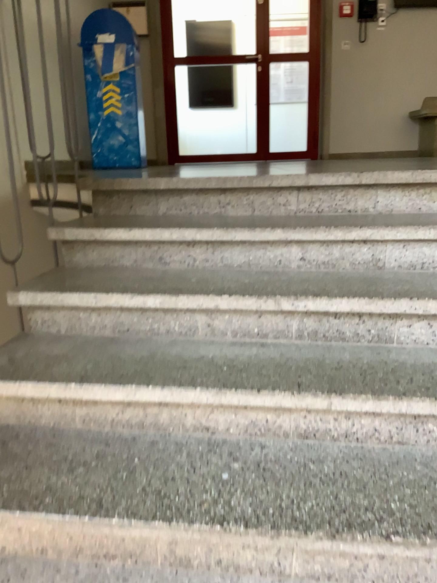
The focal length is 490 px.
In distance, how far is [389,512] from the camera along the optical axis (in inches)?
41.5

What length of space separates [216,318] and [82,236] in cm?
71

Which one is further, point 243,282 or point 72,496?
point 243,282

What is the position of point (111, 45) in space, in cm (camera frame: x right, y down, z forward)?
(-75, -169, 344)

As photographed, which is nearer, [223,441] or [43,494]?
[43,494]

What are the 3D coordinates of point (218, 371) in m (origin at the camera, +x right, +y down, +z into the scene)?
(0.00, 0.25, 1.39)

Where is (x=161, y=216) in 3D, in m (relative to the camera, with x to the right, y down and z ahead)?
(-0.22, -0.27, 1.95)

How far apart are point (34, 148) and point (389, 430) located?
2642 mm

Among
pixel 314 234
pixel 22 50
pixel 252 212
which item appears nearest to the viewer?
pixel 314 234

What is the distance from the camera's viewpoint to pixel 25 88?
295 cm

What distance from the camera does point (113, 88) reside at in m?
3.51

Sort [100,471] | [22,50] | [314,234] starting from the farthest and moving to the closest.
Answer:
[22,50] > [314,234] > [100,471]

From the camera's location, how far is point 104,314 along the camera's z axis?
1639 millimetres

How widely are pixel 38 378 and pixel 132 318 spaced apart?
0.35 metres

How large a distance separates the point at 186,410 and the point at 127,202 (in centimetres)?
107

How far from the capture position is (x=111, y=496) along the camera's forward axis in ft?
3.72

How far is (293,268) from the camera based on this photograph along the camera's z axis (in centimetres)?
173

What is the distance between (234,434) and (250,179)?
1.13m

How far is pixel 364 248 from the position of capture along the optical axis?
174 cm

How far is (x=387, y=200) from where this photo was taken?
6.17ft

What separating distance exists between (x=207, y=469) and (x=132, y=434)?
0.86ft

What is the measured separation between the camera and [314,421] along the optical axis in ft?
4.27

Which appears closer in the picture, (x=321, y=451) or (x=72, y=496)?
(x=72, y=496)
